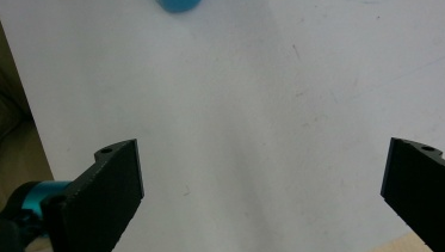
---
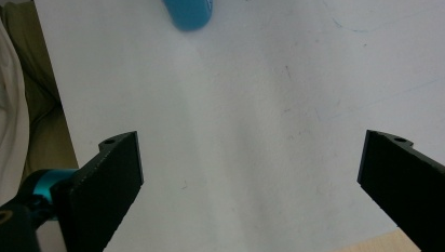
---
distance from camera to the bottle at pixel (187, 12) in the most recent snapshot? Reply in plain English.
The bottle at pixel (187, 12) in the most recent snapshot has a depth from the camera of 209mm.

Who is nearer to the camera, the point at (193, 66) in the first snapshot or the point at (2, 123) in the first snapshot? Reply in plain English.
Looking at the point at (193, 66) in the first snapshot and the point at (2, 123) in the first snapshot, the camera sits closer to the point at (193, 66) in the first snapshot.

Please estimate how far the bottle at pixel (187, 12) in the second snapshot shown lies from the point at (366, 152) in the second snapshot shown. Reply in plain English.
A straight line from the bottle at pixel (187, 12) in the second snapshot shown to the point at (366, 152) in the second snapshot shown would be 184mm long.

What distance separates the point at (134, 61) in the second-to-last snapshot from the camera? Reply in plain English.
The point at (134, 61) in the second-to-last snapshot appears at a camera distance of 236mm.

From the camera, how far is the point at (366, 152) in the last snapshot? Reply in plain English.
From the lens, the point at (366, 152) in the last snapshot is about 94mm away.

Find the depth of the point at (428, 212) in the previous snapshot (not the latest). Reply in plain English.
The photo places the point at (428, 212) in the previous snapshot (not the latest) at a depth of 74mm.

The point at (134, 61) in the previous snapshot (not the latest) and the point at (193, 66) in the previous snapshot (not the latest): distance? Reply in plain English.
The distance from the point at (134, 61) in the previous snapshot (not the latest) to the point at (193, 66) in the previous snapshot (not the latest) is 54mm.

